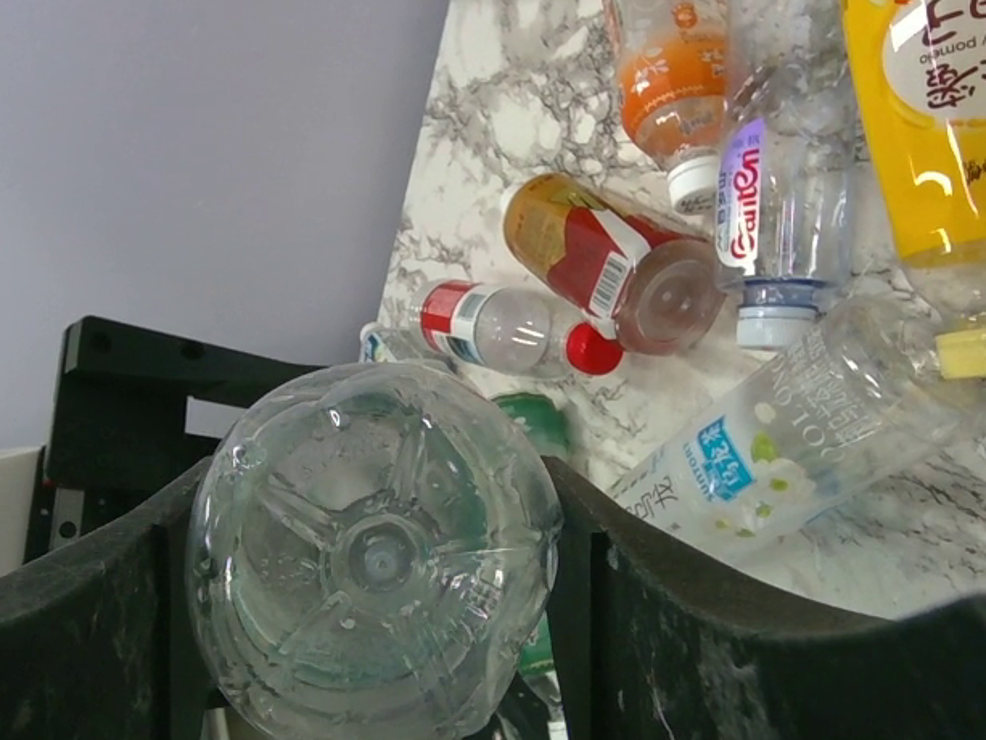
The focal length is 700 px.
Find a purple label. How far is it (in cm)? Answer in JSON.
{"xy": [739, 179], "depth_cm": 30.5}
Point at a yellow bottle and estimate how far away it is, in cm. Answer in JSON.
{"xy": [962, 53], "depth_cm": 22.6}
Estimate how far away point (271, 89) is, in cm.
71.9
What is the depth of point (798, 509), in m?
0.284
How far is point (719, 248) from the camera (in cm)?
31.4
